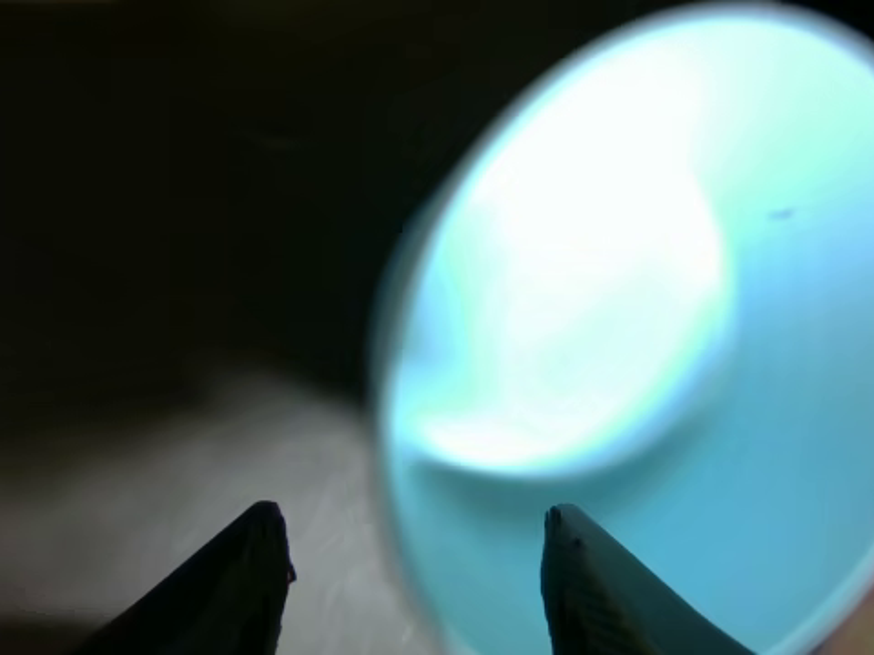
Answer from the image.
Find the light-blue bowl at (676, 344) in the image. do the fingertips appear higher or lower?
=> lower
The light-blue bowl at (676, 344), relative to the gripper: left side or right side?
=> right
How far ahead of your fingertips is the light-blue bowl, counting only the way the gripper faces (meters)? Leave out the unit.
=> 0.061
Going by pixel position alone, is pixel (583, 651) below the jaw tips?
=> yes
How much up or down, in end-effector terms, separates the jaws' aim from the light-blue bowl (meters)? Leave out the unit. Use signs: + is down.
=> -0.003
